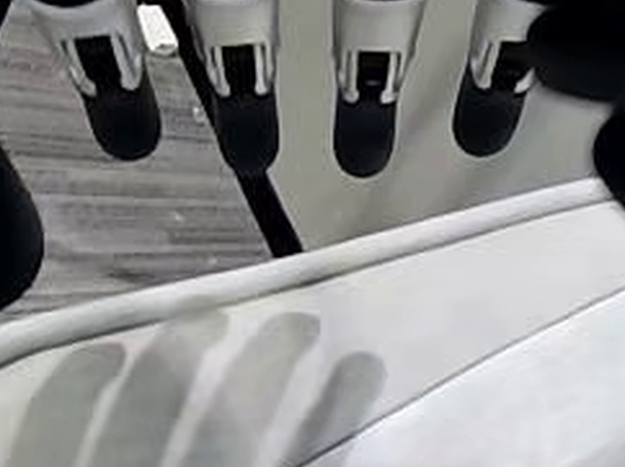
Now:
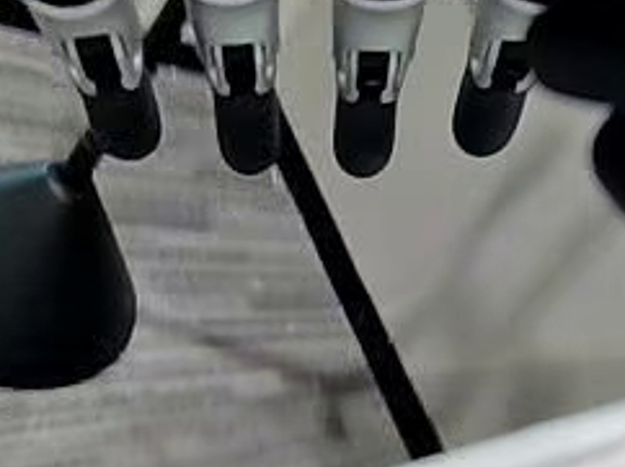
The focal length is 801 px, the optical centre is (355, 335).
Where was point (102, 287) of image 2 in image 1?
[2, 218]
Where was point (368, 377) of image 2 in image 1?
hidden
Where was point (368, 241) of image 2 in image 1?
[289, 173]
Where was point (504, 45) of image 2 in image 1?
on the gripper
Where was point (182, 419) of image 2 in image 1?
hidden
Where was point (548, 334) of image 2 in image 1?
hidden
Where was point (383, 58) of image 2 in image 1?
on the gripper
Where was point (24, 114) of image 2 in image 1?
out of view
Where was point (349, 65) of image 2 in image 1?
on the gripper
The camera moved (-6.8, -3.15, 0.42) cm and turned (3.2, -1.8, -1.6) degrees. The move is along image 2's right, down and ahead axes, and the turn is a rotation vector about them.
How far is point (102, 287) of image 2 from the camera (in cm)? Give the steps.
In image 1: (2, 218)
Lens distortion: small
Corrected for the turn = (2, 218) rotated by (-3.2, 1.8, 1.6) degrees = (37, 255)
Disparity in x = 37 - 102 = -65 px
Pixels from centre = 37 - 355 = -318 px
Depth = (focal length * move right - pixels from centre * move ahead) / disparity = (801 * (-6.8) - (-318) * 0.42) / (-65) = (-5446.8 - (-133.56)) / (-65) = -5313.24 / (-65) = 81.7 cm
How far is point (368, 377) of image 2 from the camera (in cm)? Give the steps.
In image 1: hidden, so can't triangulate
Depth ≈ 109.8 cm
